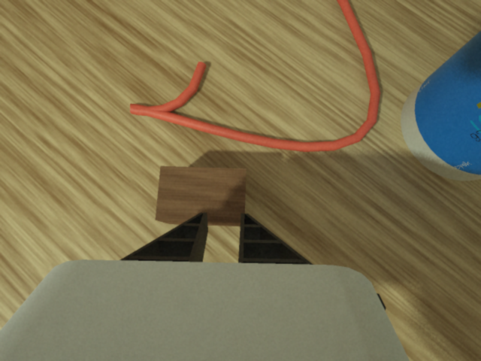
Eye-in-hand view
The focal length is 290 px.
Input: Report point x=49, y=133's offset above or below the gripper's aim line in the gripper's own frame. Use inches.
Output: 0.8 up
Input: fingertips—point x=256, y=198 distance? Use inches. Leave out the unit.
Output: 1.8
Input: Relative to my fingertips, how far to the side is the block? Use inches.
Output: 0.5 left
Input: In the left-right direction, how far is point x=49, y=133 from the fingers? Use inches.
Output: 4.5 left
Input: What distance along the pointing axis separates the jaws from the block? Use inches. Leave out the unit.
Output: 0.7
Input: Forward gap along the gripper's axis between gripper tips and point x=184, y=117? Use inches. Leave out the unit.
Output: 2.7
Input: Should the hand be moved left or right to match up with point x=184, y=117?
Output: left
